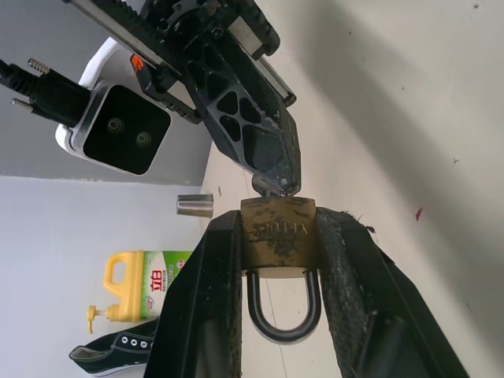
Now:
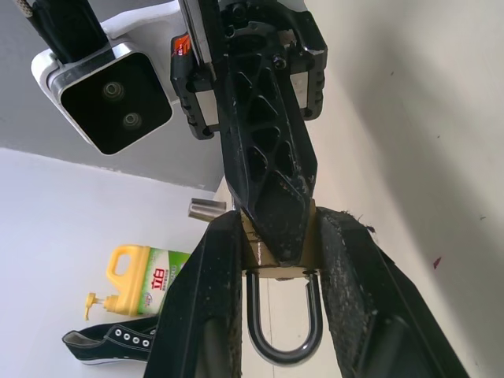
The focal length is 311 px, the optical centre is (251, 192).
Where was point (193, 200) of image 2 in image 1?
[179, 197]
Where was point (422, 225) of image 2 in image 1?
[400, 180]
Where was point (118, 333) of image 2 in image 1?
[125, 340]
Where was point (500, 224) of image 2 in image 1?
[473, 164]
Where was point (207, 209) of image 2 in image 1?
[194, 204]
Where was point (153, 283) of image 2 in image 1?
[153, 286]
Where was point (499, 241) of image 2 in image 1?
[475, 181]
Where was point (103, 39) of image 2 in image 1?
moved
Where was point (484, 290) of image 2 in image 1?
[467, 233]
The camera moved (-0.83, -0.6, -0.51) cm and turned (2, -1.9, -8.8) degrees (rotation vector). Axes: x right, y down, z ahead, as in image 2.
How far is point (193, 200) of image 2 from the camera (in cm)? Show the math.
Match in image 1: (179, 197)
Lens distortion: small
With the camera's turn undone = (179, 197) rotated by (-2, 1.9, 8.8) degrees = (189, 198)
Parallax in x = 189 − 193 = -4 px, too small to triangulate
Estimated depth ≈ 67.2 cm
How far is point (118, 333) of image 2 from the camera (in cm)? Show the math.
Match in image 1: (125, 340)
Lens distortion: small
With the camera's turn undone = (125, 340) rotated by (-2, 1.9, 8.8) degrees = (113, 331)
Parallax in x = 113 − 118 = -5 px, too small to triangulate
Estimated depth ≈ 54.3 cm
